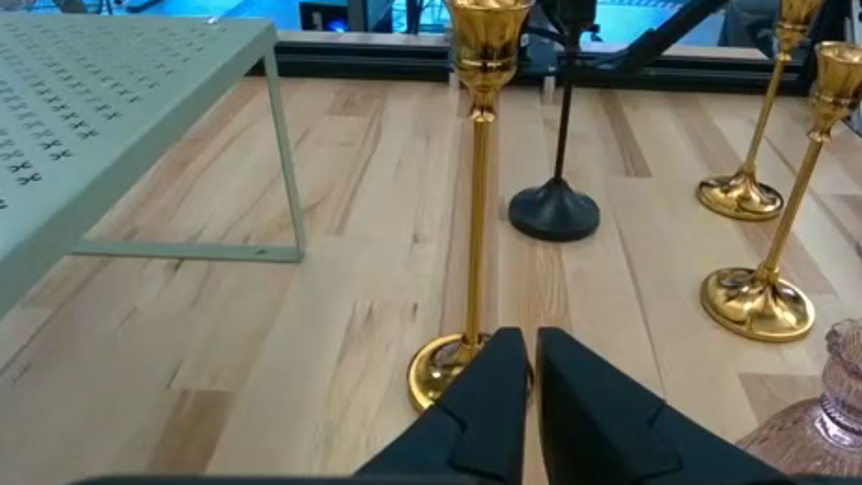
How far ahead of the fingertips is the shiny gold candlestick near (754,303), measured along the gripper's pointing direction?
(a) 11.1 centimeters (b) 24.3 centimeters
(b) 24.3 centimeters
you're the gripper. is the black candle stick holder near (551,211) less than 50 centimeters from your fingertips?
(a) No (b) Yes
(b) Yes
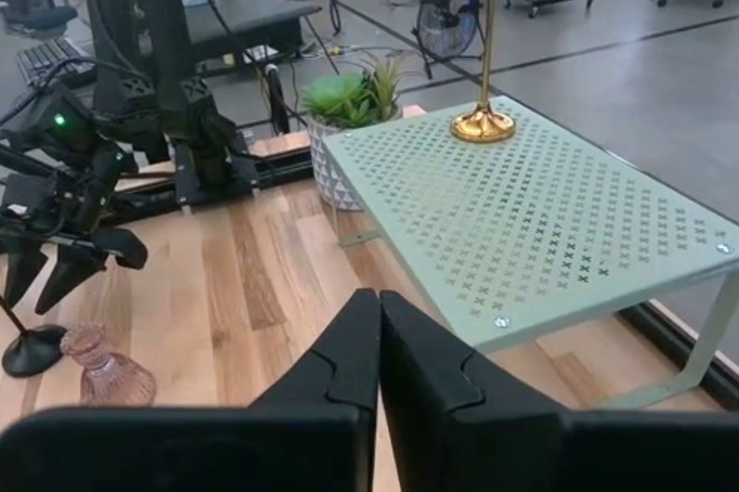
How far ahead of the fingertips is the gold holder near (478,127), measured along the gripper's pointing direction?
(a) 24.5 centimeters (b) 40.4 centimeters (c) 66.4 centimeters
(b) 40.4 centimeters
